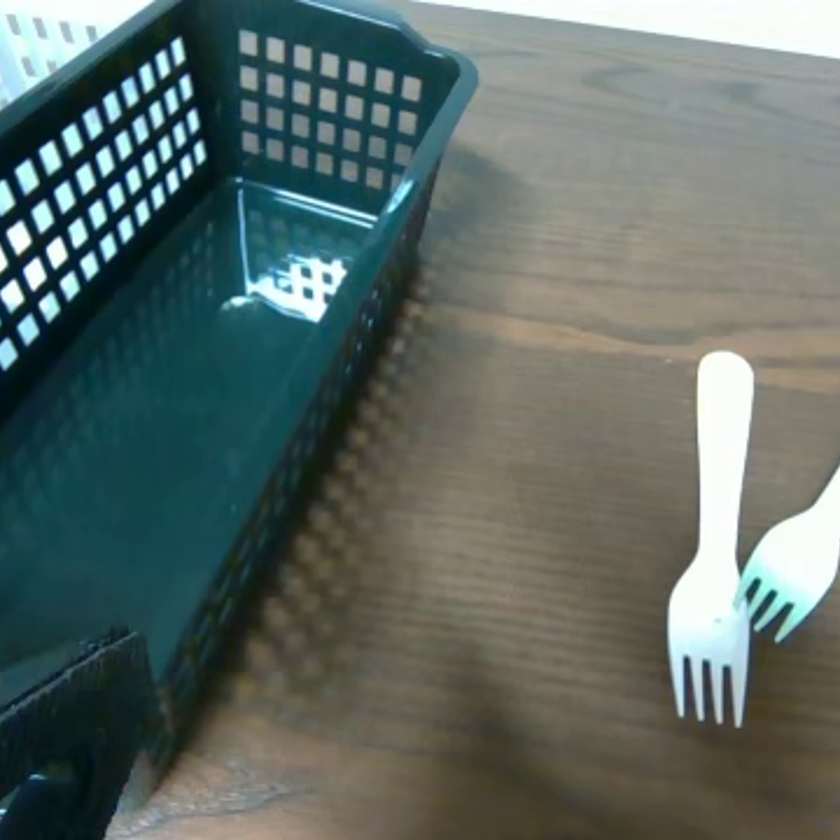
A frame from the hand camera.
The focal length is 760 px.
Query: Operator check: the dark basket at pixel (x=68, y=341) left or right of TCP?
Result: left
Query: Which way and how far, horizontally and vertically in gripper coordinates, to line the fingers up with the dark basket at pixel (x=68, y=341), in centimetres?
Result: 16.6 centimetres left, 2.2 centimetres down
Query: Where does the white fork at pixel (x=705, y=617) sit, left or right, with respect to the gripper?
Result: right
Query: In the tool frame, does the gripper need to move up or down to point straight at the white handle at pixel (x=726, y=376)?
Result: down
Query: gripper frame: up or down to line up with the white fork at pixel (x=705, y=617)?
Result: down
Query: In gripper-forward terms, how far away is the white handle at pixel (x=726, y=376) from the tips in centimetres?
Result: approx. 22.5 centimetres
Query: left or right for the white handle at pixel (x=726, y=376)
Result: right
